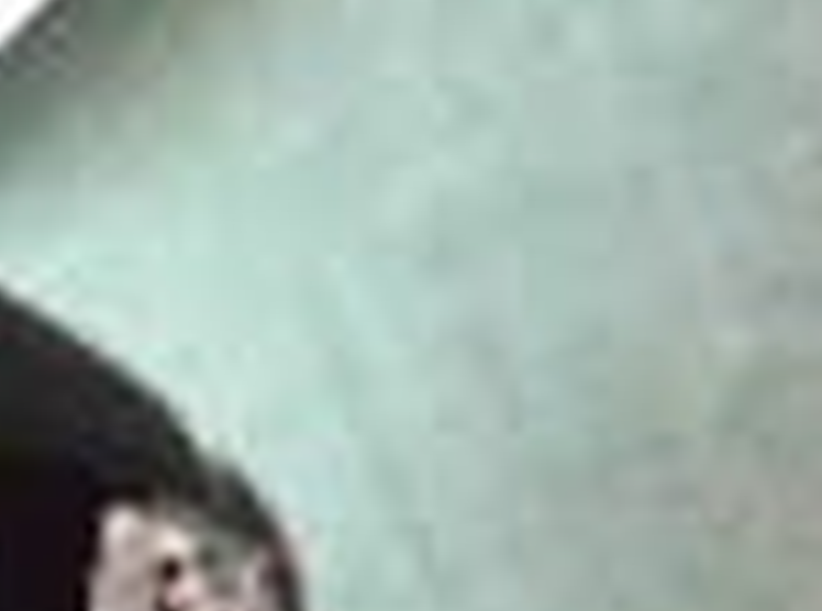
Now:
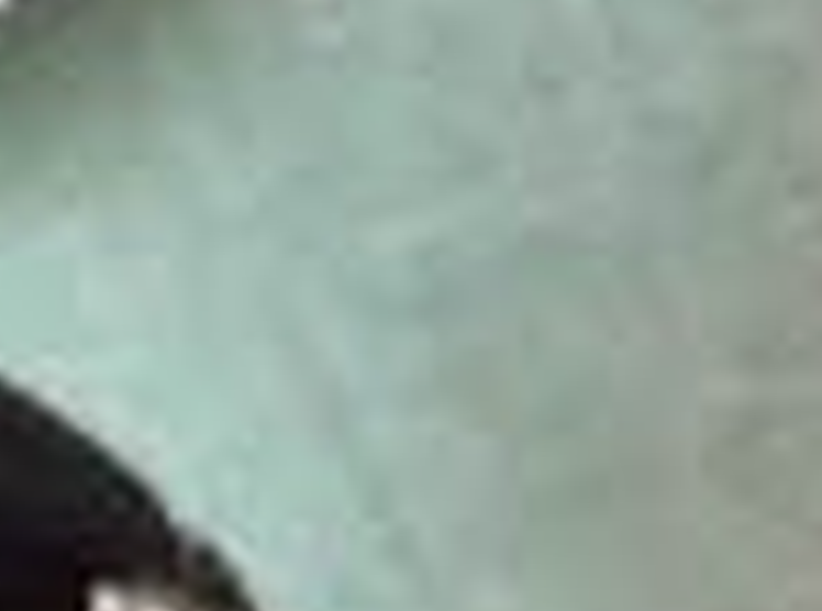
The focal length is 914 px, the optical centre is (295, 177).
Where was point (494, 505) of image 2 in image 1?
[506, 484]
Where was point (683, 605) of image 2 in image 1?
[708, 609]
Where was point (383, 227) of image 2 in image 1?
[400, 184]
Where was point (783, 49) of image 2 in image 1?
out of view
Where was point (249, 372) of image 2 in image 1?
[276, 341]
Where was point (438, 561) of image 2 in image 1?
[450, 552]
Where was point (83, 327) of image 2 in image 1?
[131, 304]
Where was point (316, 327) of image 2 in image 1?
[338, 291]
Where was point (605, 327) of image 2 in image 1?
[611, 276]
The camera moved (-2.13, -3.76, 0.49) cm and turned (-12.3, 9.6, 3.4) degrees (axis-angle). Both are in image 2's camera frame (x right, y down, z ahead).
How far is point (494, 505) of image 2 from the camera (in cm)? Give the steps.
Same point in image 1: (506, 484)
Lens distortion: too large to triangulate
Depth by eye ≈ 14.2 cm
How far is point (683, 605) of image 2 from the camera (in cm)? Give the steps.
Same point in image 1: (708, 609)
Lens distortion: too large to triangulate
Depth by eye ≈ 13.3 cm
